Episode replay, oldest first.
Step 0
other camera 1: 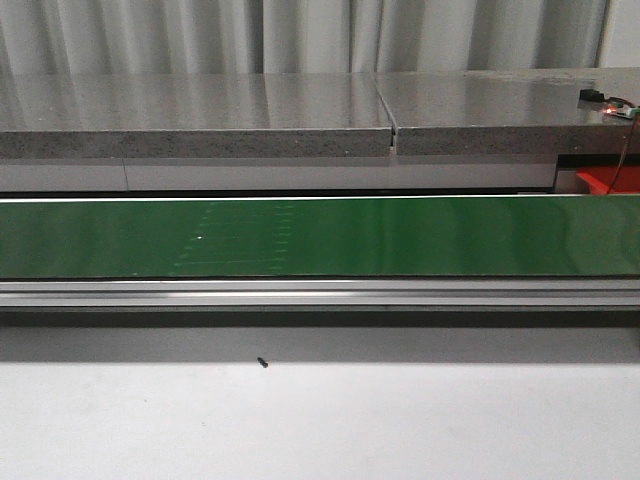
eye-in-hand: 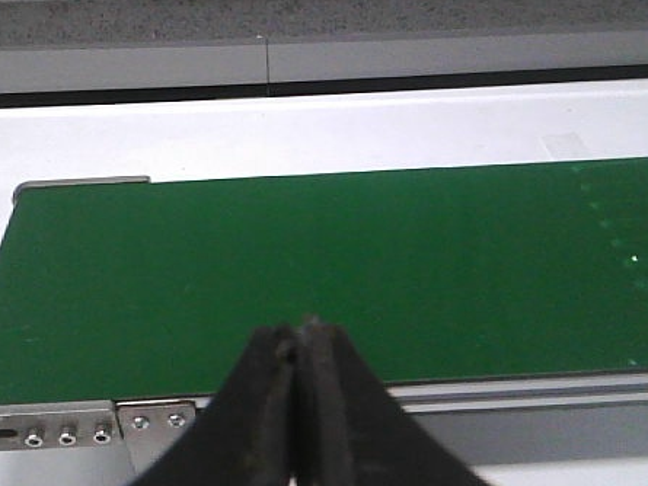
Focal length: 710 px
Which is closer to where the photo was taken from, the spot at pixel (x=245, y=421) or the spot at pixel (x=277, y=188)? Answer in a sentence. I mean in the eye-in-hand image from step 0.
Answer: The closer one is the spot at pixel (x=245, y=421).
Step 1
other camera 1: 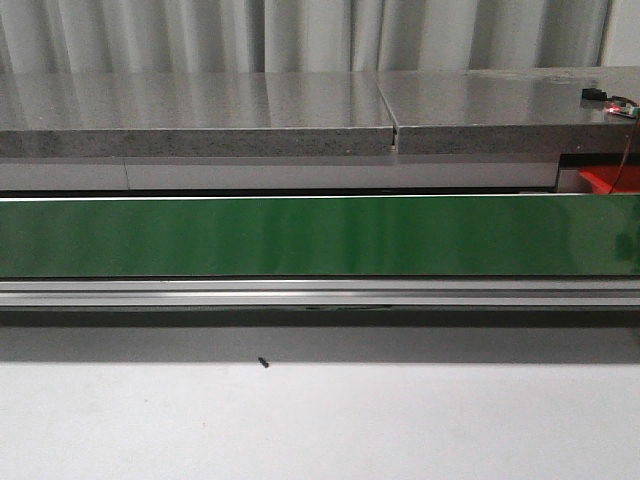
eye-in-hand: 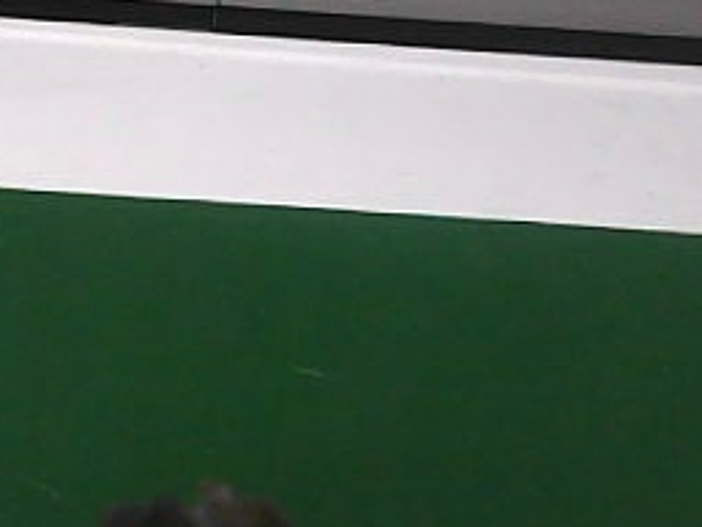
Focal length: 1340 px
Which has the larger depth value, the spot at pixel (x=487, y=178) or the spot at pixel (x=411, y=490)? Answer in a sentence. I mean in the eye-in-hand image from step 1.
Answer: The spot at pixel (x=487, y=178), it's more distant.
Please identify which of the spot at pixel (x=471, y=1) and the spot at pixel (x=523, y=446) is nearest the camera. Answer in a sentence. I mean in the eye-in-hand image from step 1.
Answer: The closer one is the spot at pixel (x=523, y=446).
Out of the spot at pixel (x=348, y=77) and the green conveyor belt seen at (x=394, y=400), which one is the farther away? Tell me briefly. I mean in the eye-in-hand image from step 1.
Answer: Looks like the spot at pixel (x=348, y=77).
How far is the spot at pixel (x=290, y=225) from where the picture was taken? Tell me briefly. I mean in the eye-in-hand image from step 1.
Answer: Looks like 42.3 centimetres.
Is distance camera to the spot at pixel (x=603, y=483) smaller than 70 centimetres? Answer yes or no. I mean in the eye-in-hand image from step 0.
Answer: yes
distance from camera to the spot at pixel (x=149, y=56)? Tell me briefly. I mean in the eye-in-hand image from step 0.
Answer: Looks like 57.4 centimetres.
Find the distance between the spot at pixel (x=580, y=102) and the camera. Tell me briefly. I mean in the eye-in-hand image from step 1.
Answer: Approximately 61.0 centimetres.
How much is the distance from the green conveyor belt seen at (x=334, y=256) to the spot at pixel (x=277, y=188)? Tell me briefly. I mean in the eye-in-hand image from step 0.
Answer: Estimated: 6.4 centimetres.
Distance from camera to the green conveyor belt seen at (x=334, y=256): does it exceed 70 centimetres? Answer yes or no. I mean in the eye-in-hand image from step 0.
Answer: no
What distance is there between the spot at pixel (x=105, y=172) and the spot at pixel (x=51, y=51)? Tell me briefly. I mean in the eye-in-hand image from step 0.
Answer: roughly 12.0 centimetres
